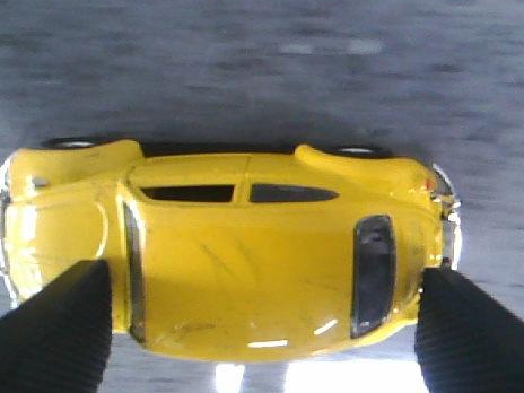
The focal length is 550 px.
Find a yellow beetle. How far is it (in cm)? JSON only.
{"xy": [246, 256], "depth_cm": 11.2}
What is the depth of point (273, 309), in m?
0.113
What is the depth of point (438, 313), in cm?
10.5
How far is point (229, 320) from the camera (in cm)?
11.3
